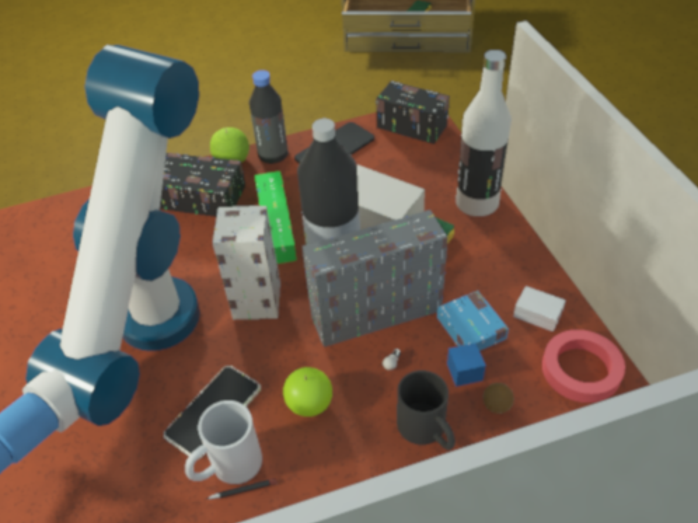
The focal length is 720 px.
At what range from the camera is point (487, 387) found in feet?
3.38

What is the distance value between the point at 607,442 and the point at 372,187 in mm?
698

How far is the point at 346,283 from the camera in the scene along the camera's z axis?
3.391 feet

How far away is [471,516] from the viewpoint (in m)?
0.70

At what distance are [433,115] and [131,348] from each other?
70.5 centimetres

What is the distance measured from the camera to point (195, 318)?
1.15 m

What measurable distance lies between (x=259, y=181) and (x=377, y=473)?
593mm

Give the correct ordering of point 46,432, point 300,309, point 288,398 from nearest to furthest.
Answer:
point 46,432 < point 288,398 < point 300,309

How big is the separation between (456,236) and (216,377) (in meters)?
0.48

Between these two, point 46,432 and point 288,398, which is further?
point 288,398

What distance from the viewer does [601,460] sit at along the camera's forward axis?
0.70 meters

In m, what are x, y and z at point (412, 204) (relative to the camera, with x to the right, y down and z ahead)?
(0.109, -0.098, 1.242)

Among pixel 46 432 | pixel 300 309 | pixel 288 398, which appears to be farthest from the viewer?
pixel 300 309

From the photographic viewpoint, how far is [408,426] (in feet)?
3.22

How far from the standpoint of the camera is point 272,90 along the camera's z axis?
4.362 ft

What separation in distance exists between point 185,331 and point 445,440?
437mm

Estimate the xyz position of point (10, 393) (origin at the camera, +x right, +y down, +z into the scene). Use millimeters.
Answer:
(-522, 203, 1090)

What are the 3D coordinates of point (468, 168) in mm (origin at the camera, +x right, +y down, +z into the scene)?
(202, -156, 1234)

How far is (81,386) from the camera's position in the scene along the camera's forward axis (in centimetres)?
92.6

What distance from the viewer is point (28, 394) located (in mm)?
920

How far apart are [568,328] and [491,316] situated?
12.2 centimetres
